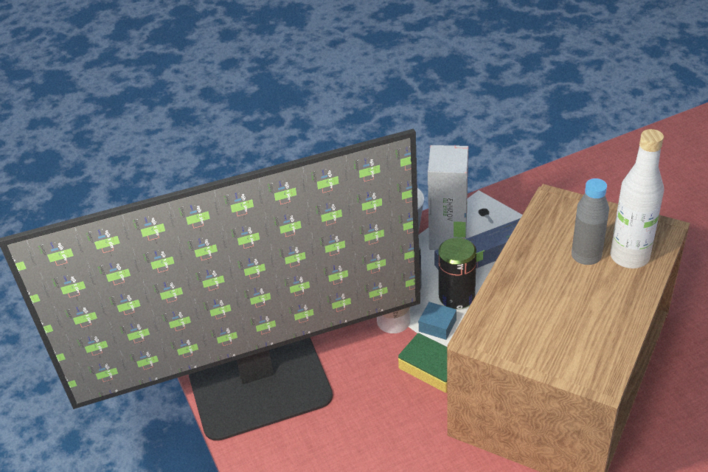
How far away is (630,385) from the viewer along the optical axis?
4.971 ft

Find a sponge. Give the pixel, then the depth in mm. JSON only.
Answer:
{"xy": [425, 361], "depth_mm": 1557}

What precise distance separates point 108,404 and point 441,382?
115.0 centimetres

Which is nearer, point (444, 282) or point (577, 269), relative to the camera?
point (577, 269)

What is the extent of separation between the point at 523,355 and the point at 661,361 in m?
0.37

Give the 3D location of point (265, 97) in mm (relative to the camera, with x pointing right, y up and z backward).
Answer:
(-316, 492, -3328)

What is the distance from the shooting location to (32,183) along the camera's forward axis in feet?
10.03

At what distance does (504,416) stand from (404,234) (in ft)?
1.03

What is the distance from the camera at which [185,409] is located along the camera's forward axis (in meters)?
2.35

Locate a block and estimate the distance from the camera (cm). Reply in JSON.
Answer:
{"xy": [437, 320], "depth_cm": 162.9}

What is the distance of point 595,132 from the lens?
10.021 feet

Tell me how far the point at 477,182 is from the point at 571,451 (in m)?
1.63

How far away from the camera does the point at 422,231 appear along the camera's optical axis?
184.0 centimetres

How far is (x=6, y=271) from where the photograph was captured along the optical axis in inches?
108.57

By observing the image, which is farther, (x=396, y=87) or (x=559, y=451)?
(x=396, y=87)

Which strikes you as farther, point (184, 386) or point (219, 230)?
point (184, 386)

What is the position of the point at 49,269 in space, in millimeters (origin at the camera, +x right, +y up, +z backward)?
(-415, -46, -1276)

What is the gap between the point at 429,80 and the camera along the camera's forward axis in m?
3.34

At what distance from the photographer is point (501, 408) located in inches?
54.01
